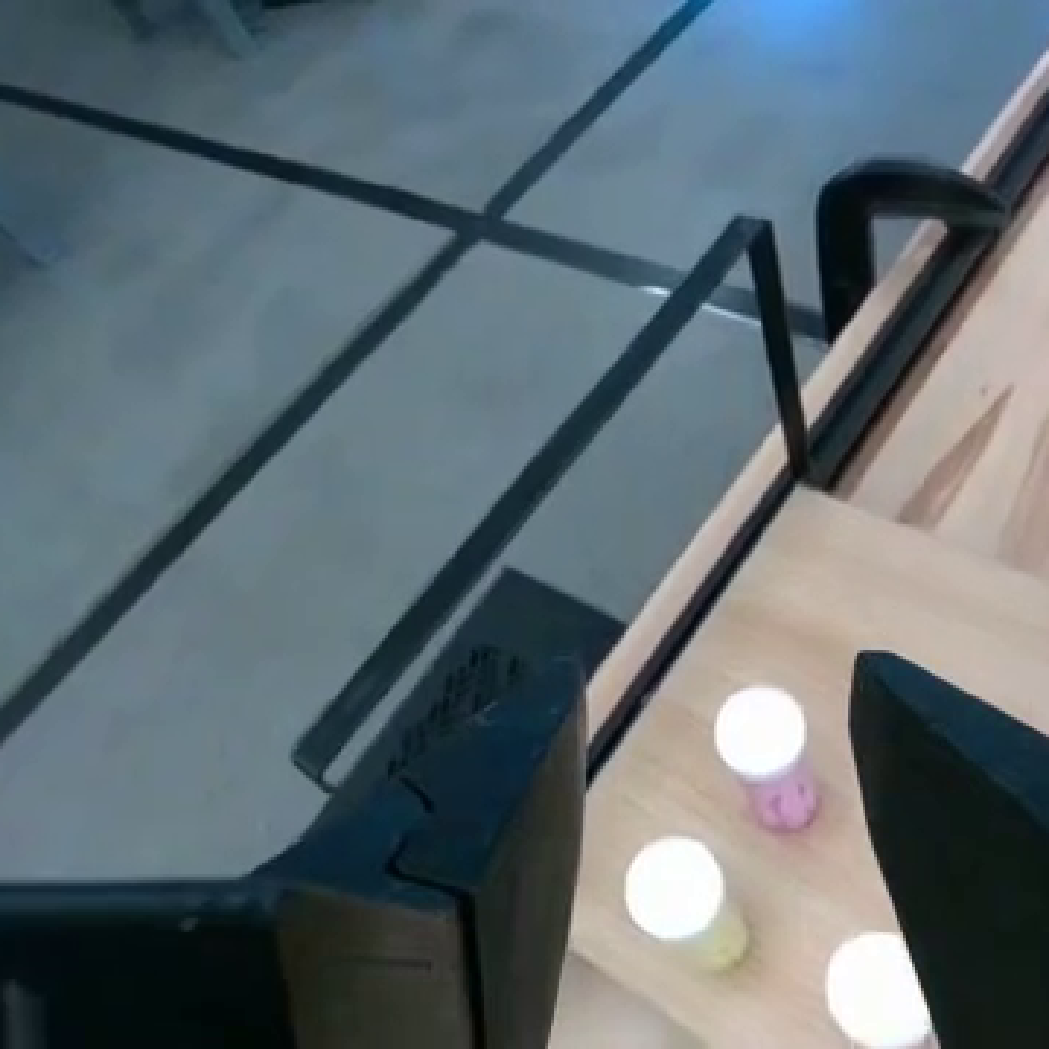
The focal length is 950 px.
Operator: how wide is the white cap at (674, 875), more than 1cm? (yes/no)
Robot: yes
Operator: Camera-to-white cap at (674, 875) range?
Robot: 25.2cm
